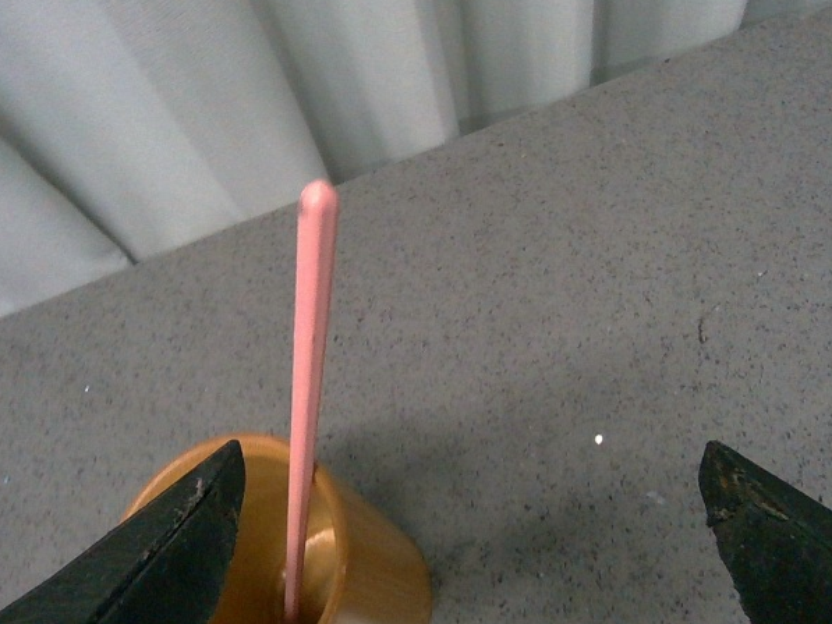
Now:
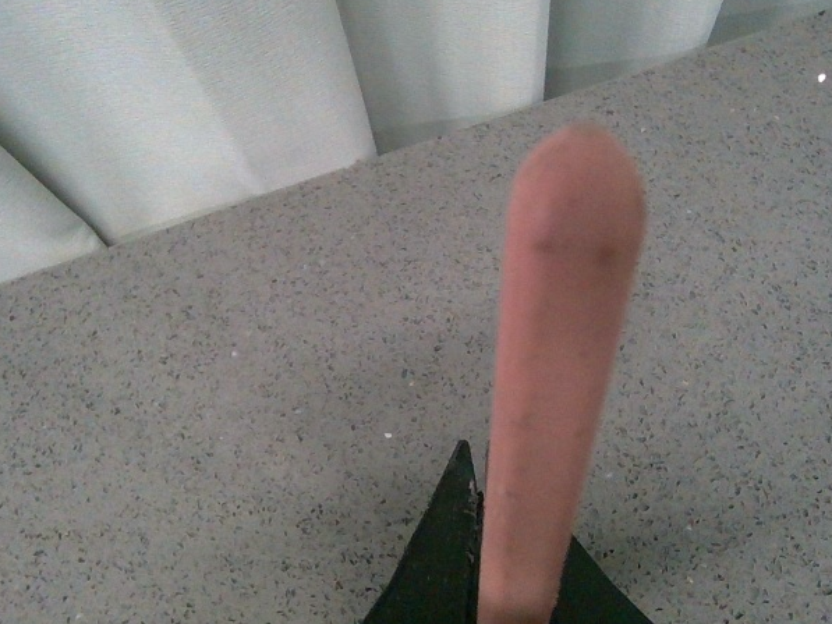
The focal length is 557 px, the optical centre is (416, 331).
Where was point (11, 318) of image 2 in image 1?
[66, 317]
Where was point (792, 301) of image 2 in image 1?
[619, 271]
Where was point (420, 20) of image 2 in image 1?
[350, 86]
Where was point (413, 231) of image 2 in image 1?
[349, 239]
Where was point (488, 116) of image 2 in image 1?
[414, 152]
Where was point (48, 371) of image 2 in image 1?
[90, 351]
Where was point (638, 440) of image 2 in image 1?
[497, 374]
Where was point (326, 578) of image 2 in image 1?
hidden
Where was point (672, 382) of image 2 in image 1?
[525, 333]
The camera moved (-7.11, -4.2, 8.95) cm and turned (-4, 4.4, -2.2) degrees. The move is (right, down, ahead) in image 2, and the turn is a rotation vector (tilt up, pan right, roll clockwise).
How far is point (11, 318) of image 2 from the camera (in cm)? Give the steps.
Same point in image 1: (66, 317)
Lens distortion: small
With the camera's turn undone = (66, 317) rotated by (4, -4.4, 2.2) degrees = (3, 261)
Disparity in y = 261 − 318 = -57 px
Pixels from centre = 261 − 331 = -70 px
Depth = (focal length × move down − pixels from centre × move ahead) ÷ disparity = (557 × (-4.2) − (-70) × 8.95) ÷ (-57) = (-2339.4 − (-626.5)) ÷ (-57) = -1712.9 ÷ (-57) = 30.1 cm
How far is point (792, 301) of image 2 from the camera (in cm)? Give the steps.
Same point in image 1: (619, 271)
Lens distortion: small
With the camera's turn undone = (619, 271) rotated by (4, -4.4, 2.2) degrees = (576, 240)
Disparity in x = 576 − 792 = -216 px
Pixels from centre = 576 − 416 = 160 px
Depth = (focal length × move right − pixels from centre × move ahead) ÷ disparity = (557 × (-7.11) − 160 × 8.95) ÷ (-216) = (-3960.27 − 1432) ÷ (-216) = -5392.27 ÷ (-216) = 25.0 cm
